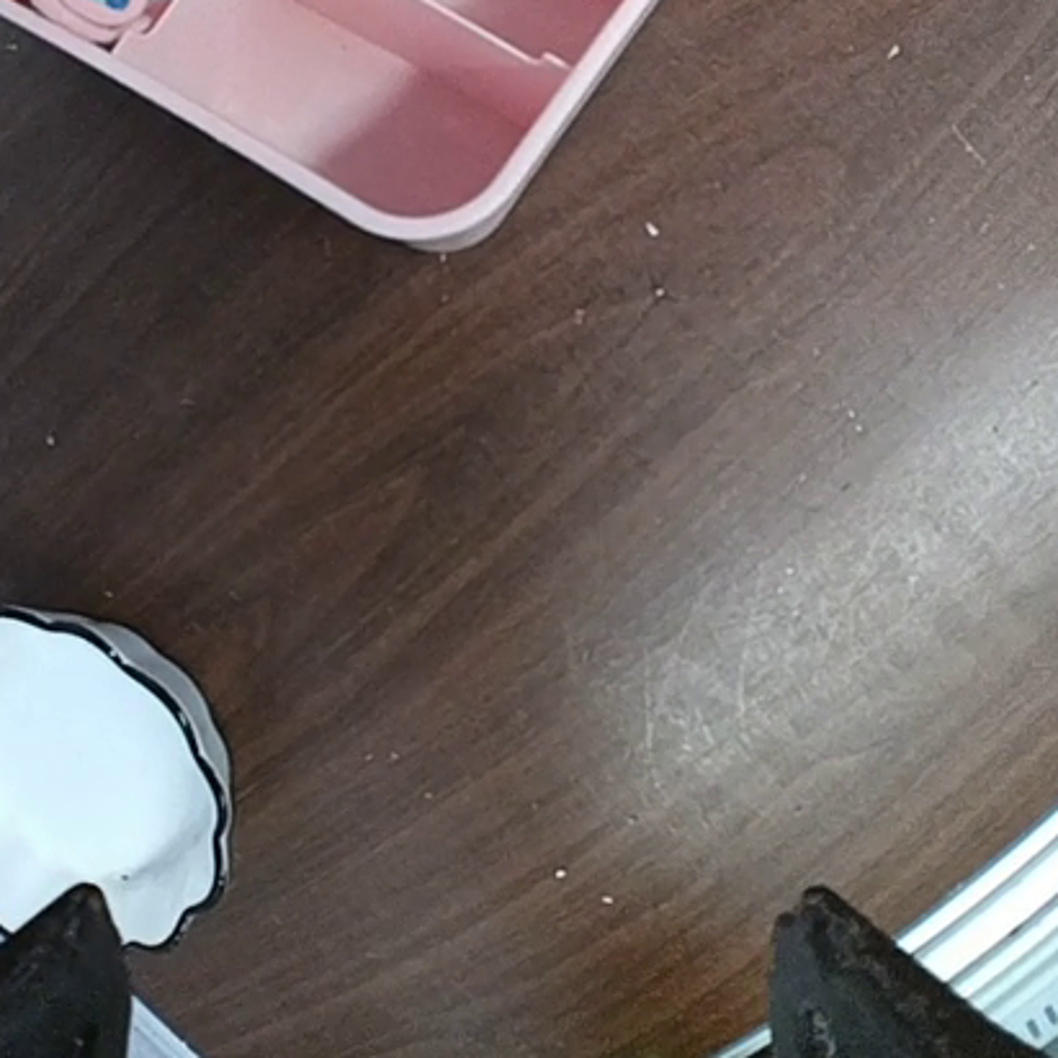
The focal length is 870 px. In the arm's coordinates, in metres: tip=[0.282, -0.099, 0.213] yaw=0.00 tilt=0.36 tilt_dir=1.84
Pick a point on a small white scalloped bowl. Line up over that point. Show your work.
Small white scalloped bowl: pixel (65, 752)
Going straight down, the gripper lands at: (508, 604)
Error right in the image ≈ -0.170 m
Error up in the image ≈ -0.064 m
Image right, in the arm's axes = (cos(yaw), sin(yaw)) = (cos(0.00), sin(0.00)) = (1.000, 0.000)
Image up, in the arm's axes = (-sin(yaw), cos(yaw)) = (0.000, 1.000)
Move = error right × image right + error up × image up = -0.170 × (1.000, 0.000) + (-0.064) × (0.000, 1.000) = (-0.170, -0.064) m
Target = tip + move = (0.282, -0.099) + (-0.170, -0.064) = (0.112, -0.163) m
Length of the move = √((-0.170)² + (-0.064)²) = 0.182 m
Already lined up (within 0.02 m)? 0.182 ≥ 0.02, so no
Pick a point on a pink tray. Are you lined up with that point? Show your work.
Pink tray: pixel (397, 21)
Going straight down, the gripper lands at: (508, 604)
Error right in the image ≈ -0.033 m
Error up in the image ≈ 0.187 m
Image right, in the arm's axes = (cos(yaw), sin(yaw)) = (cos(0.00), sin(0.00)) = (1.000, 0.000)
Image up, in the arm's axes = (-sin(yaw), cos(yaw)) = (0.000, 1.000)
Move = error right × image right + error up × image up = -0.033 × (1.000, 0.000) + 0.187 × (0.000, 1.000) = (-0.033, 0.187) m
Target = tip + move = (0.282, -0.099) + (-0.033, 0.187) = (0.249, 0.088) m
Length of the move = √((-0.033)² + 0.187²) = 0.190 m
Lined up (within 0.02 m)? 0.190 ≥ 0.02, so no
